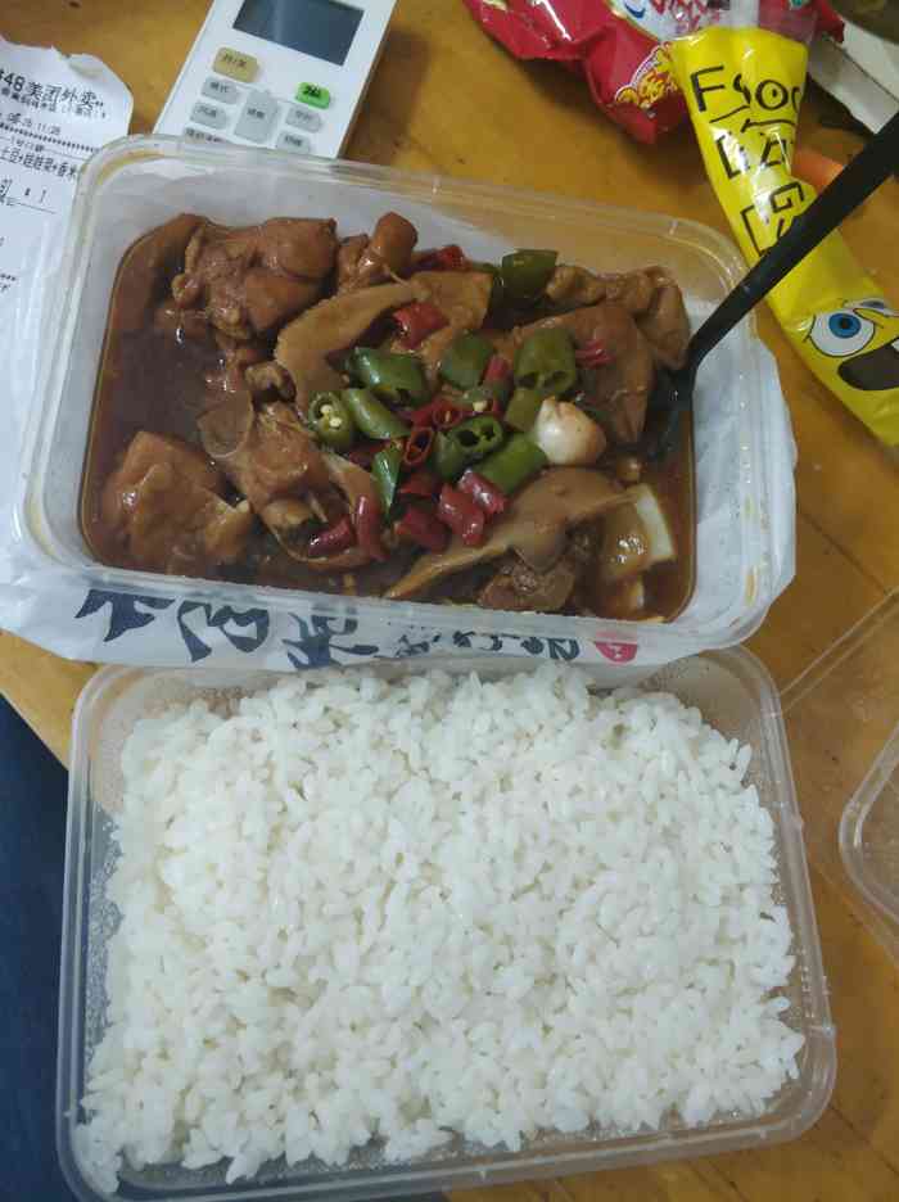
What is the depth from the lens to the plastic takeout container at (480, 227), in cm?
25.2
